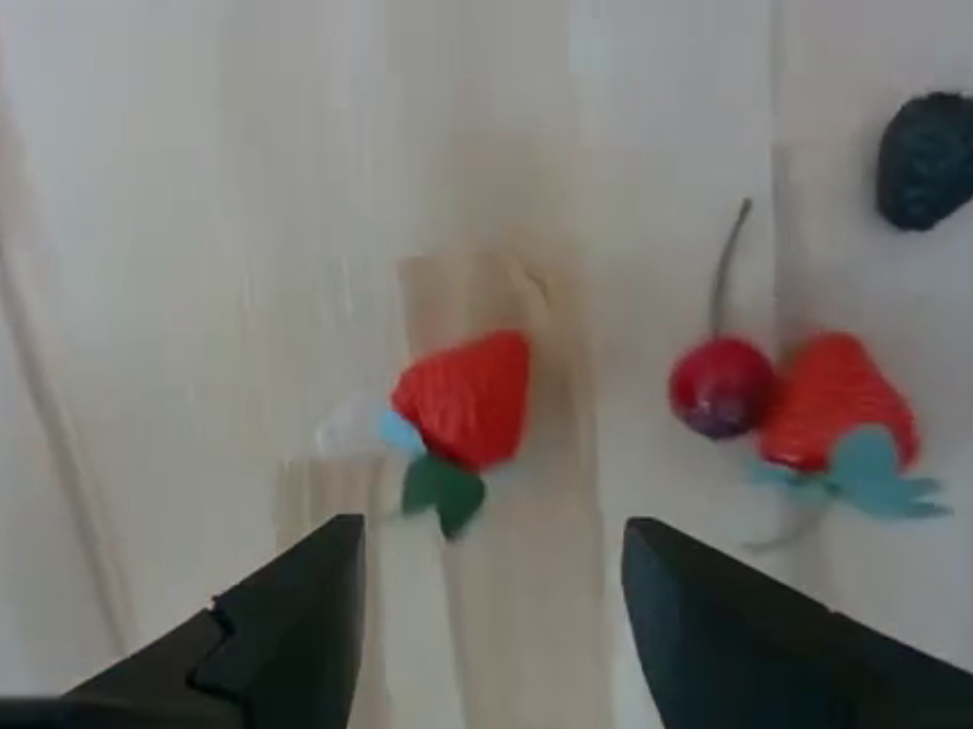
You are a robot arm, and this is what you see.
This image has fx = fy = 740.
Straight-line distance, gripper fingertips to the cherry at (722, 382) in millimeters?
The Euclidean distance from the gripper fingertips to the cherry at (722, 382) is 85 mm.
Which way should you move, and how far in each direction, so you point directly at the dark berry at (946, 158) in millimeters?
In the wrist camera view, aligning the jaws with the dark berry at (946, 158) takes a move of 97 mm right and 54 mm up.
how far from the strawberry at (464, 401) are the gripper tips right now
(in millimeters)
The strawberry at (464, 401) is located 60 mm from the end effector's fingertips.
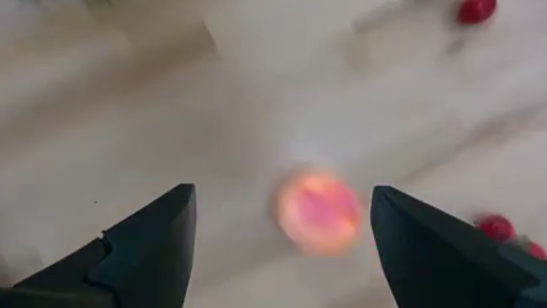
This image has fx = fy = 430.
Straight-line distance, gripper fingertips to the ball at (318, 211) in millimeters?
The Euclidean distance from the gripper fingertips to the ball at (318, 211) is 205 mm.
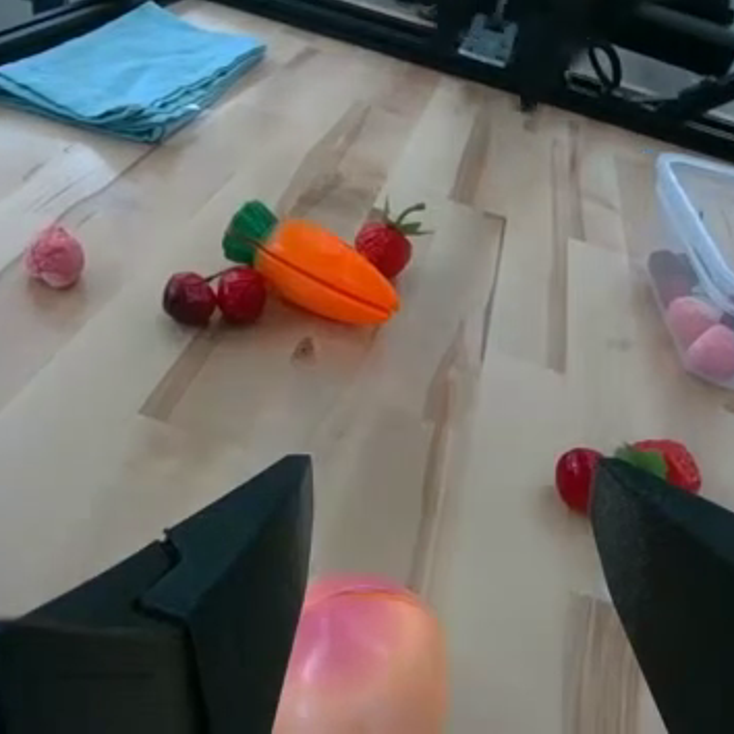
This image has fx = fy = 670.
Straight-line distance, gripper fingertips to the orange carrot at (322, 272) in millimeters?
The Euclidean distance from the gripper fingertips to the orange carrot at (322, 272) is 240 mm.
